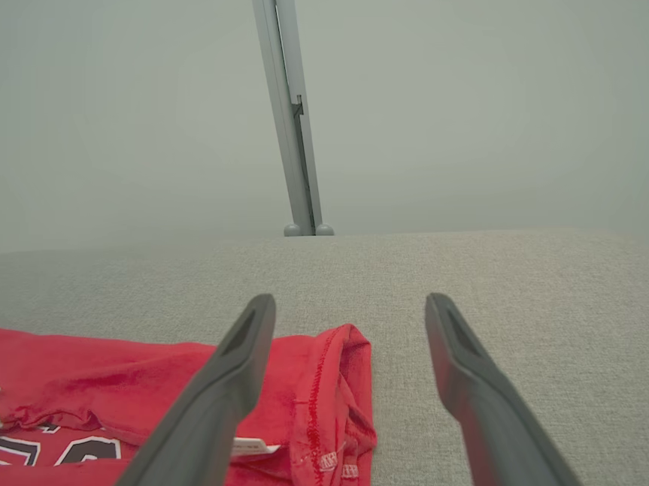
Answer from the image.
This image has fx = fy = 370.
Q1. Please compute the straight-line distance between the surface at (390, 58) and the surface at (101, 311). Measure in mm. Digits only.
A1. 586

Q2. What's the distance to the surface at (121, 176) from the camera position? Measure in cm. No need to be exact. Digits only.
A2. 85

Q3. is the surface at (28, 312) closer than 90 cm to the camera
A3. Yes

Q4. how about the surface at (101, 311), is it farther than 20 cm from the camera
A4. Yes

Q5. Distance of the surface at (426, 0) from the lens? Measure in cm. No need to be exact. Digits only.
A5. 61

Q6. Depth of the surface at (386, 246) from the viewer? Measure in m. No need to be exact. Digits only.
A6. 0.45

